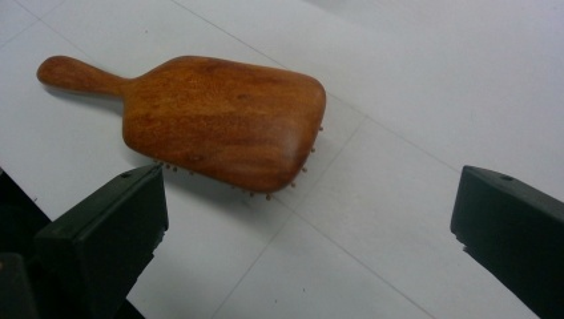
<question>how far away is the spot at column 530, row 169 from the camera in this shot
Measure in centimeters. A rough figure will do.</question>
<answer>20</answer>
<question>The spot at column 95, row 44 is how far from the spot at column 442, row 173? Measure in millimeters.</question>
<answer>310</answer>
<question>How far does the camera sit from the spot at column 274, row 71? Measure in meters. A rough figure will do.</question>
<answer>0.19</answer>
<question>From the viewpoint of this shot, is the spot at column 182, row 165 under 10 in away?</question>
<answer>yes</answer>
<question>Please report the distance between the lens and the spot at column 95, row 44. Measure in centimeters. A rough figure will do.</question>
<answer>26</answer>
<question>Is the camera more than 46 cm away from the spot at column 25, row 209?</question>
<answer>no</answer>
